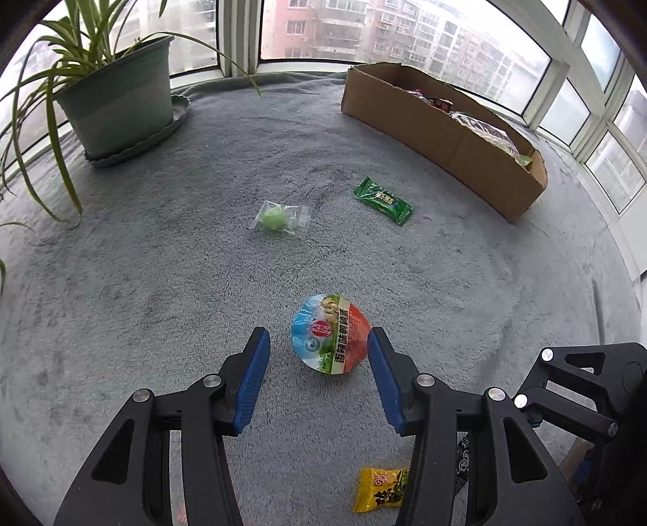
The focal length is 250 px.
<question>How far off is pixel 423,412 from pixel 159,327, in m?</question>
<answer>approx 0.140 meters</answer>
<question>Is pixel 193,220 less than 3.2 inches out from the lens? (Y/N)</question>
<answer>N</answer>
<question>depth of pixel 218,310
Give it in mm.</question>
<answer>That's 134 millimeters.</answer>
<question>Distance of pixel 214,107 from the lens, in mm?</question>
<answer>About 248 millimeters.</answer>
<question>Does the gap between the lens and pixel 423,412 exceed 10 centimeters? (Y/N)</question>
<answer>N</answer>
